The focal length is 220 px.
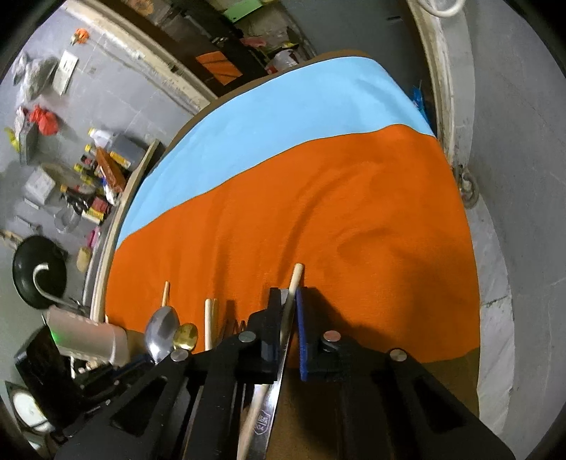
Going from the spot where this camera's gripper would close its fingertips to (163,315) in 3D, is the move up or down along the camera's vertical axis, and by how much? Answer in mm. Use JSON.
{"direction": "down", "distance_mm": 29}

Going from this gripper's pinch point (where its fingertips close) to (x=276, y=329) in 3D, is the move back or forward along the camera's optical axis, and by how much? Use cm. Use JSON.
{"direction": "back", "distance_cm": 4.5}

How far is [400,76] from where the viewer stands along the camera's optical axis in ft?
2.271

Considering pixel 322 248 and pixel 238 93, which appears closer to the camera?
pixel 322 248

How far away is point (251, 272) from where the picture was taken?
0.132 m

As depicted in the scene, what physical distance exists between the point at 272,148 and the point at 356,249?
0.107 meters

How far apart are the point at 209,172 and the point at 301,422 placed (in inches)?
8.53

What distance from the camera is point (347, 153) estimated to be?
4.93 inches

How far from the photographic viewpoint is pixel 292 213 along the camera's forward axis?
0.130 metres

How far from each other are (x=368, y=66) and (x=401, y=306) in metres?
0.216

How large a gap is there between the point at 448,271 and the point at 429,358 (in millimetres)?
41

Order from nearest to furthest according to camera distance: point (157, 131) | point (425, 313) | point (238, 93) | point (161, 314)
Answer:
point (425, 313) < point (161, 314) < point (238, 93) < point (157, 131)

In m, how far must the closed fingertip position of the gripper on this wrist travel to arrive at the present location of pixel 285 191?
0.068

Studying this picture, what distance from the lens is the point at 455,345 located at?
2.55 inches

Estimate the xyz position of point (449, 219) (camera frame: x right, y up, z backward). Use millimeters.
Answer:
(87, 10, -90)

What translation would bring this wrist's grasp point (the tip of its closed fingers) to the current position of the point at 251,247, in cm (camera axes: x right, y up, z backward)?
(-2.2, 3.1, -0.9)

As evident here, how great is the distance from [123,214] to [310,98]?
57.0 cm

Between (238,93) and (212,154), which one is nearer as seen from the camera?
(212,154)

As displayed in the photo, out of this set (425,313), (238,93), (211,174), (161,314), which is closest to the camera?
(425,313)

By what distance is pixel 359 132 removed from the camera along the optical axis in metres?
0.128

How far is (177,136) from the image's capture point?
0.335 metres

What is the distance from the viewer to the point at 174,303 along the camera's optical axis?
0.165 meters

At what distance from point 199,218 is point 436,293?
0.181 meters

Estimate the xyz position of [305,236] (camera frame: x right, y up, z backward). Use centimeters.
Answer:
(1.1, 0.1, -12.1)

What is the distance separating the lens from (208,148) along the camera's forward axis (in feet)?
0.732

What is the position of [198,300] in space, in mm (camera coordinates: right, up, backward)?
(-64, -46, -148)

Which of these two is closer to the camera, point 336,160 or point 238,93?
point 336,160
